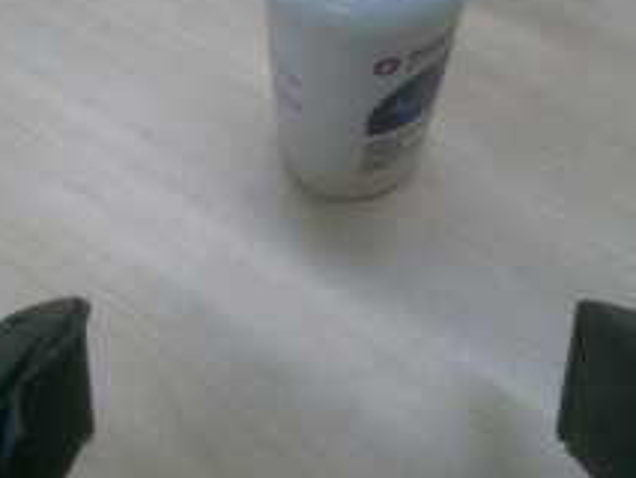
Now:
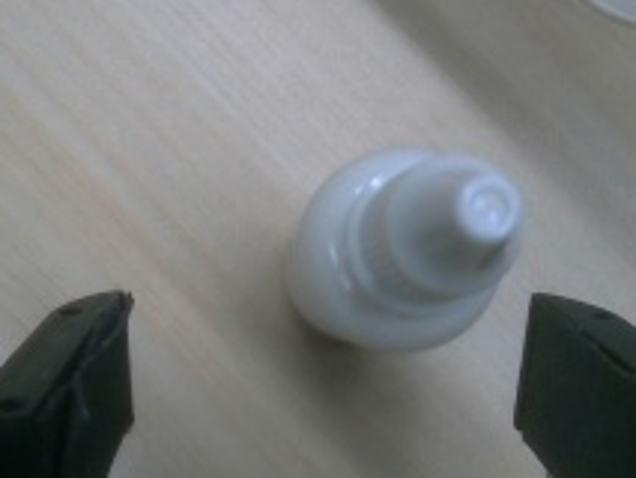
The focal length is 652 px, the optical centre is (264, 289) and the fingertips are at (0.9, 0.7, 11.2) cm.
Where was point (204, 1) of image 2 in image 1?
out of view
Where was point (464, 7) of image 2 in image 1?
out of view
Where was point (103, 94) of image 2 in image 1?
[73, 52]
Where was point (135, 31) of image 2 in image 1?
out of view
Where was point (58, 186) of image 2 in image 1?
[42, 135]
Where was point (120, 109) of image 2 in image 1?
[92, 59]
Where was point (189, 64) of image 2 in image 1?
[148, 11]
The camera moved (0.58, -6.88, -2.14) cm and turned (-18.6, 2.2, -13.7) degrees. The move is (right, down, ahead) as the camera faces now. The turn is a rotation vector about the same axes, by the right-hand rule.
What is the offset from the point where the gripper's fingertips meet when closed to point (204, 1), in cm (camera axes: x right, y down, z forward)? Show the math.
Same point in image 1: out of view, so can't triangulate
Depth by eye ≈ 14.9 cm
Right of the camera = (x - centre x) × depth / focal length = (204 - 264) × 14.9 / 652 = -1.4 cm
Down from the camera = (y - centre y) × depth / focal length = (1 - 289) × 14.9 / 652 = -6.6 cm
From the fingertips = (right, down, depth) - fingertips = (-1.4, -6.6, 14.9) - (0.9, 0.7, 11.2) = (-2.3, -7.3, 3.7) cm
If I closed now, would that point be between the fingertips? no
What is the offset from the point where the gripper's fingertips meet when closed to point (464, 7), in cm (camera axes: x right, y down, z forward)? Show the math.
Same point in image 1: out of view, so can't triangulate
Depth by eye ≈ 15.1 cm
Right of the camera = (x - centre x) × depth / focal length = (464 - 264) × 15.1 / 652 = 4.6 cm
Down from the camera = (y - centre y) × depth / focal length = (7 - 289) × 15.1 / 652 = -6.5 cm
From the fingertips = (right, down, depth) - fingertips = (4.6, -6.5, 15.1) - (0.9, 0.7, 11.2) = (3.7, -7.2, 3.9) cm
If I closed now, would that point be between the fingertips? no
